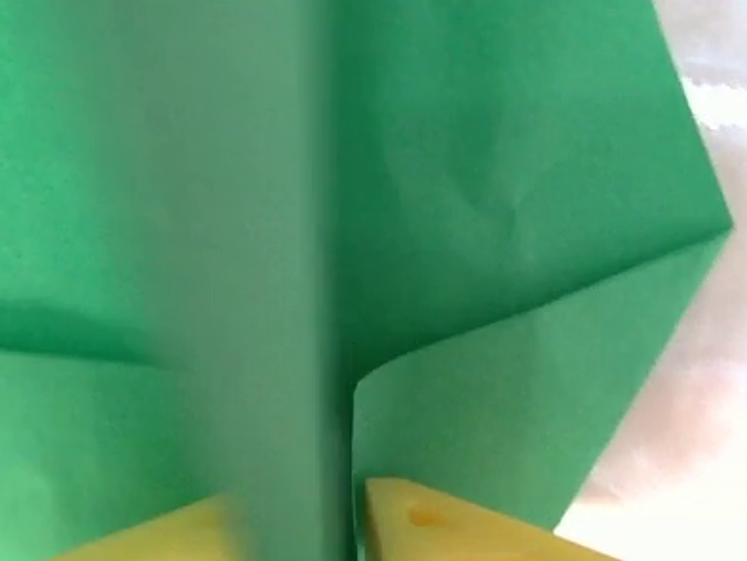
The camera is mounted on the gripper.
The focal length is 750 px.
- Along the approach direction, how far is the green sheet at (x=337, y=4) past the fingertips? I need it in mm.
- approximately 12 millimetres
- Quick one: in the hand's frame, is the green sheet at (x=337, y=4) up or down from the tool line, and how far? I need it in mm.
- up by 60 millimetres
